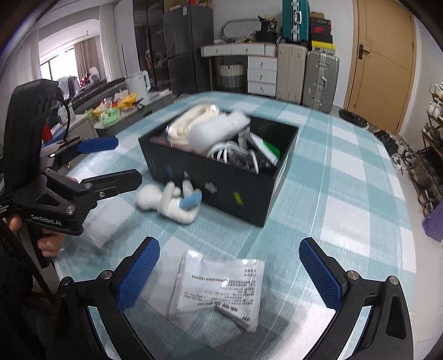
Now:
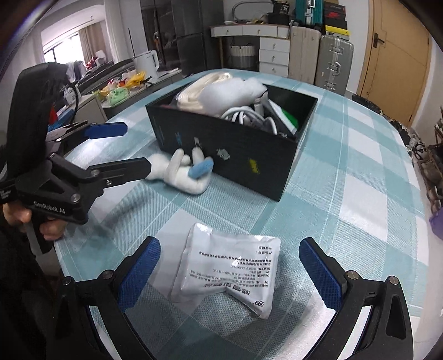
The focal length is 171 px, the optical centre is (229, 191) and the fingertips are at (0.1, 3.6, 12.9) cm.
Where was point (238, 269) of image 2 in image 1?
[227, 290]
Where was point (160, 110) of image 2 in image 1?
[152, 145]
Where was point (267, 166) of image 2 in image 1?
[249, 197]
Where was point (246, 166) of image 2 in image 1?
[231, 197]
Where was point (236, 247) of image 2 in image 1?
[225, 270]
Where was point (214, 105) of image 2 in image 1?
[200, 144]
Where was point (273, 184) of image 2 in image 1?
[256, 213]
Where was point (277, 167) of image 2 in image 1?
[258, 198]
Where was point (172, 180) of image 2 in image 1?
[165, 211]
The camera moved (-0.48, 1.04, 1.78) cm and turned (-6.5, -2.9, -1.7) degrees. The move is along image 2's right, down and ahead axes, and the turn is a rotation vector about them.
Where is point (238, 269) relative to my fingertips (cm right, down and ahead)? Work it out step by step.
Same point in image 1: (227, 290)
Lens distortion: too large to triangulate
Estimated depth ~ 12.2 cm
Right of the camera ~ 0.7 cm
Down from the camera ~ 6.0 cm
Offset = (right, down, depth) - fingertips = (0.7, 6.0, 12.2) - (0.1, 3.6, 12.9) = (0.6, 2.4, -0.7) cm
If I closed now, would that point be between the fingertips? no
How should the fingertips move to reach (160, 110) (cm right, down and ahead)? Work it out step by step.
Same point in image 1: (152, 145)
Lens distortion: too large to triangulate
Estimated depth ~ 15.9 cm
Right of the camera ~ -7.5 cm
Down from the camera ~ -8.8 cm
Offset = (right, down, depth) - fingertips = (-7.5, -8.8, 15.9) - (0.1, 3.6, 12.9) = (-7.6, -12.4, 3.0) cm
If I closed now, would that point be between the fingertips? no
